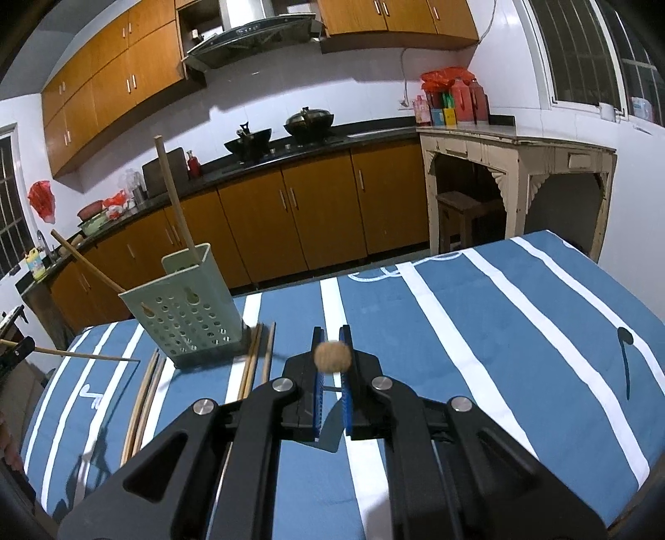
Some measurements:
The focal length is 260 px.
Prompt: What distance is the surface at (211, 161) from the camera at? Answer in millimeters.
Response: It's about 1688 millimeters away.

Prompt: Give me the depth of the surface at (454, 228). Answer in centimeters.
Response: That's 132.4 centimeters.

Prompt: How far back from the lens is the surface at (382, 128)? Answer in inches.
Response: The surface at (382, 128) sits about 67.2 inches away.

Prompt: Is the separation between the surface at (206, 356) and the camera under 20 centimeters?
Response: No

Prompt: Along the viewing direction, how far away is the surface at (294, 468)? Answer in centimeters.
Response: Depth: 18.1 centimeters.

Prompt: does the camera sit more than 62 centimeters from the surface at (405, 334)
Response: No

